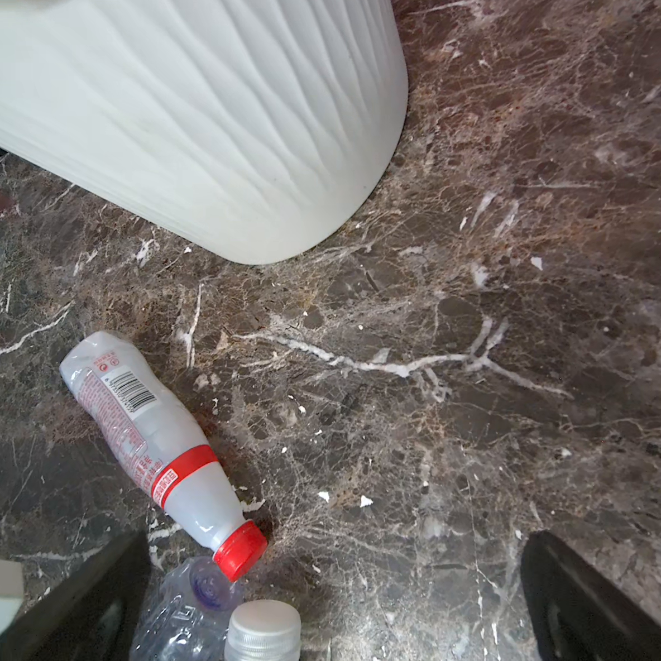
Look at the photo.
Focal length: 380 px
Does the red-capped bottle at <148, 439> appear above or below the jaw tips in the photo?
The red-capped bottle at <148, 439> appears above the jaw tips in the photo.
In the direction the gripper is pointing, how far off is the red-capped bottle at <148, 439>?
Looks like 131 millimetres.
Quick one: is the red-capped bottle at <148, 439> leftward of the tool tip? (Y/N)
Y
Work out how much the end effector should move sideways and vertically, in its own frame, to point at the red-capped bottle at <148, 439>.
The gripper should go 123 millimetres left and 81 millimetres down.
